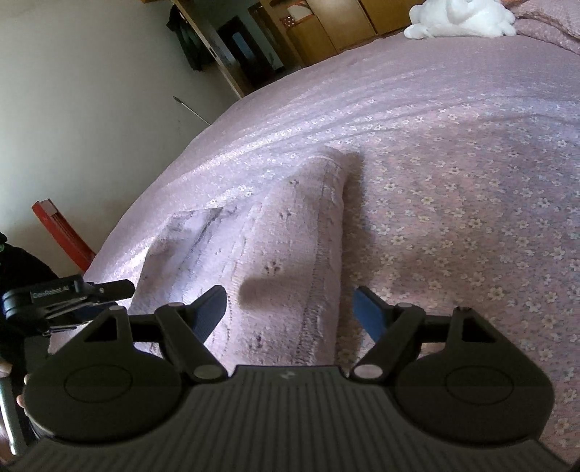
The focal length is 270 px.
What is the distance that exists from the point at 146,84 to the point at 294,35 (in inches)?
60.44

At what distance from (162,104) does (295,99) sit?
6.436 ft

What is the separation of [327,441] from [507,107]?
0.396 metres

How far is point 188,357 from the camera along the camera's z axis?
0.200 ft

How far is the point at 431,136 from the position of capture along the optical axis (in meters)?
0.282

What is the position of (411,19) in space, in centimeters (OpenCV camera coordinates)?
(61.3, -103.5, 94.8)

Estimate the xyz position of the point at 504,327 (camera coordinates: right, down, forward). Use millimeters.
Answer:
(132, 61, 118)

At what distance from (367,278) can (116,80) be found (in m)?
2.467

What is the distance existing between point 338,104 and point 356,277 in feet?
1.400

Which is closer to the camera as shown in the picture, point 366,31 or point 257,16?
point 366,31

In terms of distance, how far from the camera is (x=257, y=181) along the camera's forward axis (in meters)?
0.428

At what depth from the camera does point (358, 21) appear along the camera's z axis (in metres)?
1.853

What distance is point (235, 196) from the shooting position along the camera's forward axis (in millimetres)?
430

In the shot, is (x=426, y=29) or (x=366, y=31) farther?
(x=366, y=31)

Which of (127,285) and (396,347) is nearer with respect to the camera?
(396,347)

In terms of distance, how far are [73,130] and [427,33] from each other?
2.134 m

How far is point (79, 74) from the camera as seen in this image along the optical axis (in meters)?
1.395

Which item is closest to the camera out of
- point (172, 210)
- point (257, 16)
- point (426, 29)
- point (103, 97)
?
point (172, 210)

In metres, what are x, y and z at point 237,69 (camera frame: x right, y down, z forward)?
(-0.611, -1.891, 2.834)

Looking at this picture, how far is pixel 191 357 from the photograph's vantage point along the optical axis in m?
0.061

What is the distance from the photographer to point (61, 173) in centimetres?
129.3

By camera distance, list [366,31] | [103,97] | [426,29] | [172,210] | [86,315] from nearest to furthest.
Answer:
[86,315]
[172,210]
[426,29]
[103,97]
[366,31]

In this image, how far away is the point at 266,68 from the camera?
10.032ft
